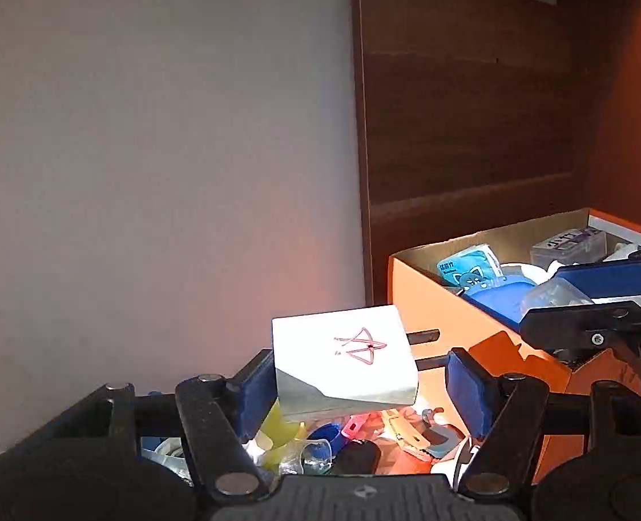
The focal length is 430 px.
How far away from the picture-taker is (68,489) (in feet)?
0.17

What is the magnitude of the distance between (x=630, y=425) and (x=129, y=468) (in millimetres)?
104

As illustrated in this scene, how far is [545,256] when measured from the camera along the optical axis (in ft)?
1.09

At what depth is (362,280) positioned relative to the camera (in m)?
0.35

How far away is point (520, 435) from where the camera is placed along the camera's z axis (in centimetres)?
7.2

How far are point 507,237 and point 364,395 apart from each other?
10.98 inches

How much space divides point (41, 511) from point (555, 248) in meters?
0.39

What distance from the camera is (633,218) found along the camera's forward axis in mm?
368

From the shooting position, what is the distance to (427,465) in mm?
244

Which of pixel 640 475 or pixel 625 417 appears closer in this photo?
pixel 640 475

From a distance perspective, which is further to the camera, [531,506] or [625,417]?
[625,417]

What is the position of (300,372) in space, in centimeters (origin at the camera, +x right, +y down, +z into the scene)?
(-0.6, 3.4, 12.8)

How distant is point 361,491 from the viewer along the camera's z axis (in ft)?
0.20

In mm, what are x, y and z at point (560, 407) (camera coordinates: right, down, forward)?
(56, 35, 85)

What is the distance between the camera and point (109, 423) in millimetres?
87

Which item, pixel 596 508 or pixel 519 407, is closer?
pixel 596 508

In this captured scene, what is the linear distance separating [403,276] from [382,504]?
0.24 meters
